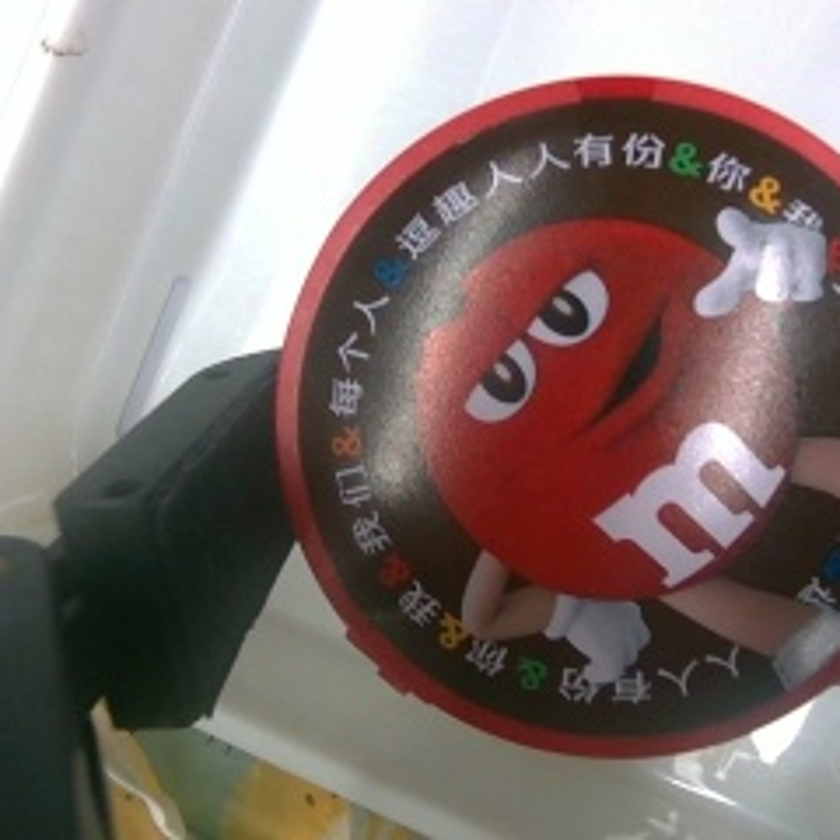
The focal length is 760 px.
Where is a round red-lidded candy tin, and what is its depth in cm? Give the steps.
Location: (617, 400)
Opposite edges: (619, 78), (619, 754)
Apparent span = 754 − 78 = 676 px
Real span ≈ 6.3 cm
Depth = focal length × real span ÷ apparent span = 760 × 6.3 ÷ 676 = 7.1 cm
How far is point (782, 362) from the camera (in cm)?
7.1
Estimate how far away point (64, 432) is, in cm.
15.0
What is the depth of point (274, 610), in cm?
15.1
